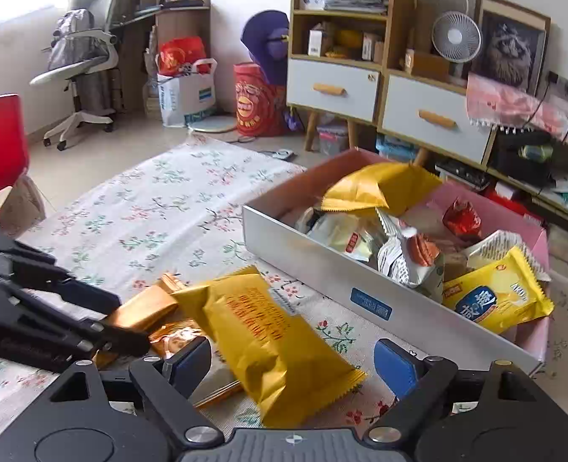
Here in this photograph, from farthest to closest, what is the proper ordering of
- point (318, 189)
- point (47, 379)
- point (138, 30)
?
point (138, 30) > point (318, 189) > point (47, 379)

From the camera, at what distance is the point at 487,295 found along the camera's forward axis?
186 millimetres

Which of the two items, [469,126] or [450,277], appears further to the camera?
[469,126]

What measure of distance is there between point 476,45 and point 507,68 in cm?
19.0

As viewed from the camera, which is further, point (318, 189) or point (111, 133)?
point (111, 133)

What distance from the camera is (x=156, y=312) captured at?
0.21m

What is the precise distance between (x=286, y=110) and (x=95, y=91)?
1479 millimetres

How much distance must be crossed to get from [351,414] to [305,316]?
80 millimetres

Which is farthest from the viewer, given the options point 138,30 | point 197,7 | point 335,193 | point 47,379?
point 138,30

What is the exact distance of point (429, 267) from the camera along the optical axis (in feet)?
0.57

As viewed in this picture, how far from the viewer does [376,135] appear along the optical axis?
1144 millimetres

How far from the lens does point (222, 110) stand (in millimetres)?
1715

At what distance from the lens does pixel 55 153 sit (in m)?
1.50

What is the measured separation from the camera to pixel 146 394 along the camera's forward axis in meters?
0.07

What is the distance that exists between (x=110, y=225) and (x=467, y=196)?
398mm

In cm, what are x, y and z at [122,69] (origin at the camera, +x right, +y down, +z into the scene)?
(-111.9, -116.1, 177.5)

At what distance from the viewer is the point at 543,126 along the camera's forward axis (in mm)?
646

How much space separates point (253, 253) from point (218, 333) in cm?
12.2

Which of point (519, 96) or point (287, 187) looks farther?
point (519, 96)

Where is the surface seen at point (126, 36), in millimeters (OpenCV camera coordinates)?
(-1056, -1343, 1625)

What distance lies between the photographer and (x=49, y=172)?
1.29 meters

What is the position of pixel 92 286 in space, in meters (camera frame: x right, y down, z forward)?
(-0.142, 0.037, 0.197)

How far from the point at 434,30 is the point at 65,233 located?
1141 mm
